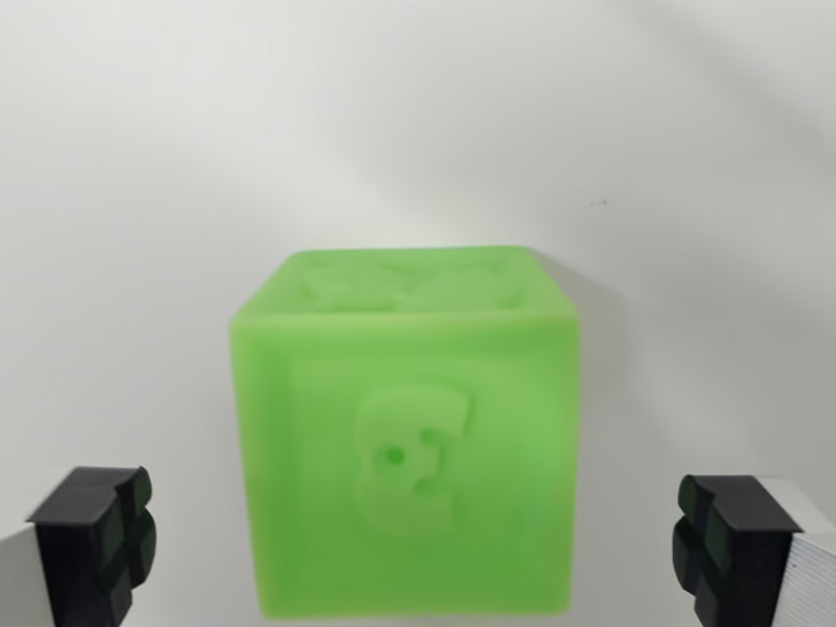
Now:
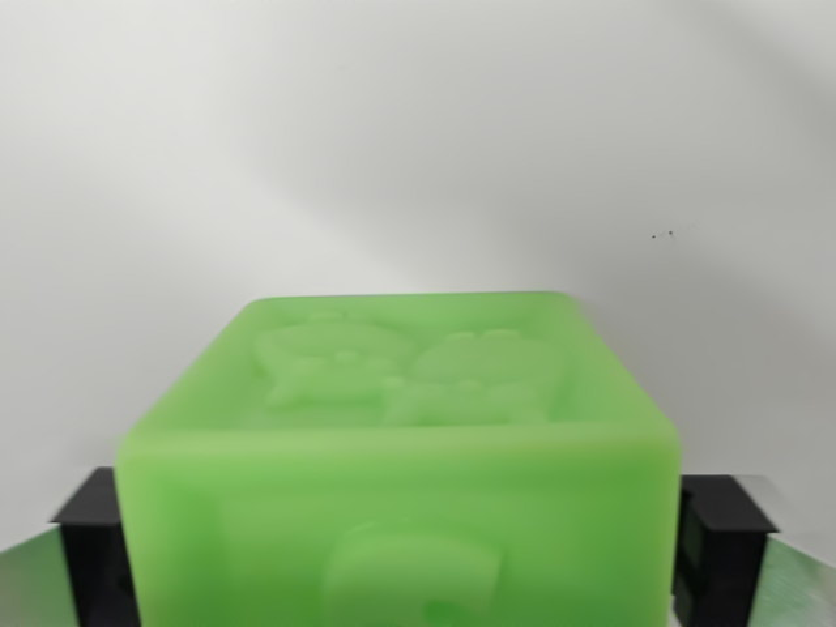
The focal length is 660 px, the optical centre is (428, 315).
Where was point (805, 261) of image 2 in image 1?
[701, 220]
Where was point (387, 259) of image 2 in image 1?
[395, 218]
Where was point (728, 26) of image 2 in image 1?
[639, 49]
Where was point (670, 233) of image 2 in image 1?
[602, 199]
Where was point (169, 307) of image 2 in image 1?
[235, 254]
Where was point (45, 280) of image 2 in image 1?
[145, 233]
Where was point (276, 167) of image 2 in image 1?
[315, 151]
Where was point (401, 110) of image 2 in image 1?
[406, 109]
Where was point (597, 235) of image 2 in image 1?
[549, 201]
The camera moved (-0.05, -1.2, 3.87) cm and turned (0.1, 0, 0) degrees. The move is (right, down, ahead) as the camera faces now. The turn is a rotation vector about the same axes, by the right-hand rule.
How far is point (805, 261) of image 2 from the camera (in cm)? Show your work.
In image 1: (701, 220)
Lens distortion: small
Without the rotation = (701, 220) rotated by (-0.1, 0, 0) degrees = (701, 221)
Shift in x = 701 - 805 = -104 px
Pixels from centre = 701 - 428 = 273 px
Depth = (focal length * move right - pixels from centre * move ahead) / shift = (660 * (-0.05) - 273 * 3.87) / (-104) = (-33 - 1056.51) / (-104) = -1089.51 / (-104) = 10.5 cm
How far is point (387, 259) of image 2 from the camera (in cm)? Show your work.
In image 1: (395, 218)
Lens distortion: small
Without the rotation = (395, 218) rotated by (-0.1, 0, 0) degrees = (395, 219)
Shift in y = 219 - 259 = -40 px
Pixels from centre = 219 - 315 = -96 px
Depth = (focal length * move down - pixels from centre * move ahead) / shift = (660 * (-1.2) - (-96) * 3.87) / (-40) = (-792 - (-371.52)) / (-40) = -420.48 / (-40) = 10.5 cm
